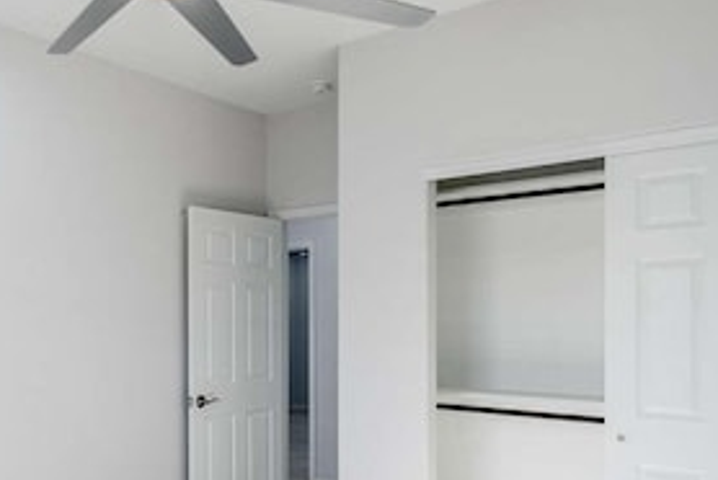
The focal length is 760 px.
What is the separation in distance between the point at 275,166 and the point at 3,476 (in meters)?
2.64

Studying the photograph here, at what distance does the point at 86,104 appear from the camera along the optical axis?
12.6 ft

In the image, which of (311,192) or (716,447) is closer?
(716,447)

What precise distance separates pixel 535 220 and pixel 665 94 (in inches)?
46.3

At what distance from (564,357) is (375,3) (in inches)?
104

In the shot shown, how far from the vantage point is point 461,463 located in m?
4.27

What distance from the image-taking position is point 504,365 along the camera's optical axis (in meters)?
4.35

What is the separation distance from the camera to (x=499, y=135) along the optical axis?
11.7 ft

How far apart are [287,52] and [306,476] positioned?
4.12 metres

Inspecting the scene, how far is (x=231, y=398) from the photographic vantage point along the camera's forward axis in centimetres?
452

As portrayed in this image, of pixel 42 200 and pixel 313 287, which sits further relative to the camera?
pixel 313 287

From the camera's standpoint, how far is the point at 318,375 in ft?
21.8

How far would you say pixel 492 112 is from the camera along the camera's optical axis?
3584mm

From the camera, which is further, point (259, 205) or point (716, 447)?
point (259, 205)

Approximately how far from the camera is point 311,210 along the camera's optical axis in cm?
492

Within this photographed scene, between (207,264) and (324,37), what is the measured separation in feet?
4.71

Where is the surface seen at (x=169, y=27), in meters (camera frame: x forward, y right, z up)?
(3.57, -0.89, 0.98)

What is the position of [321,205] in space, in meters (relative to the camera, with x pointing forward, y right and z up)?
(4.85, -0.26, 0.20)

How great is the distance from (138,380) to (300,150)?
6.00 feet

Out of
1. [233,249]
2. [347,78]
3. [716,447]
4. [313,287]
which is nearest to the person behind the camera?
[716,447]

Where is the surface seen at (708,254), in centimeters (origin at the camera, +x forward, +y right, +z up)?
(313, 125, -8)

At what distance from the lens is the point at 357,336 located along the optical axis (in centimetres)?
379

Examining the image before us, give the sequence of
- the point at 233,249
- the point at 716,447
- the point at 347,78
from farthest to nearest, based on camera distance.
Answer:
the point at 233,249 > the point at 347,78 > the point at 716,447
